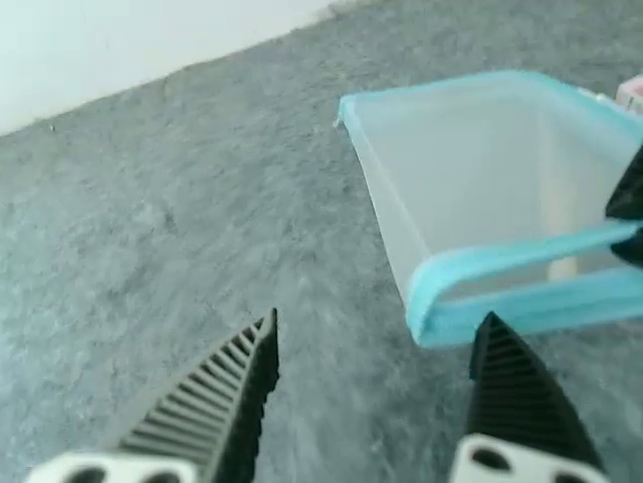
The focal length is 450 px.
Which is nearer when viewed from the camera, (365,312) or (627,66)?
(365,312)

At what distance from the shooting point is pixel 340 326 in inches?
9.29

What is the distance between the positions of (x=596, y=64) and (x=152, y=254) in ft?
1.041

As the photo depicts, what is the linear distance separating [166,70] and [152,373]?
30.8 centimetres

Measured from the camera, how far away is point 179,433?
0.081m

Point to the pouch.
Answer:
[482, 201]

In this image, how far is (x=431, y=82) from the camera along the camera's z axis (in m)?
0.328

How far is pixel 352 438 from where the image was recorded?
0.203 m

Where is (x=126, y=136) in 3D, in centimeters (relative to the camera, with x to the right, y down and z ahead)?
(-16.9, -9.3, 39.5)

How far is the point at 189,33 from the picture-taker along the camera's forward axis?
416 mm

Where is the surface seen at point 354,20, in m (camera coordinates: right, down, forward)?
(0.030, -0.199, 0.407)

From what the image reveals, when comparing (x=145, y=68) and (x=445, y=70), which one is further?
(x=145, y=68)

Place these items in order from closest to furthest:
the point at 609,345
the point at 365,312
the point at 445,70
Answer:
the point at 609,345, the point at 365,312, the point at 445,70

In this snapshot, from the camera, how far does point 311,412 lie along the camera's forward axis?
0.704 feet

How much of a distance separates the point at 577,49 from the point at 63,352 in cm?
38.5

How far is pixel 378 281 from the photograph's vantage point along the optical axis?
0.245m

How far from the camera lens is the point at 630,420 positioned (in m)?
0.179

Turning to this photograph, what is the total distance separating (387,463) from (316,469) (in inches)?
1.22
